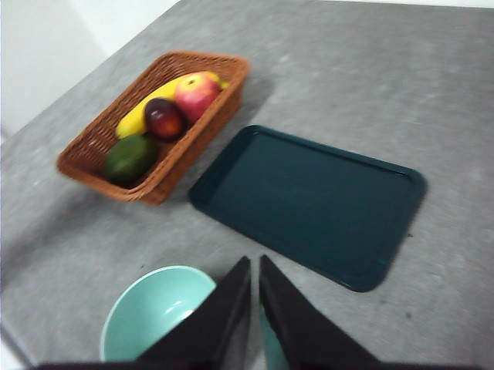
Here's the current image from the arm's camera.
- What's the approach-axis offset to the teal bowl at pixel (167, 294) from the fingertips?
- Estimated 19.8 cm.
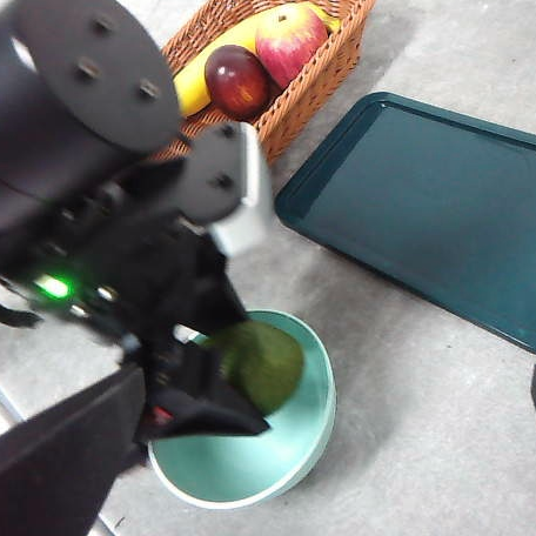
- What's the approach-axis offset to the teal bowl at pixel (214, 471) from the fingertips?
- Estimated 14.6 cm.
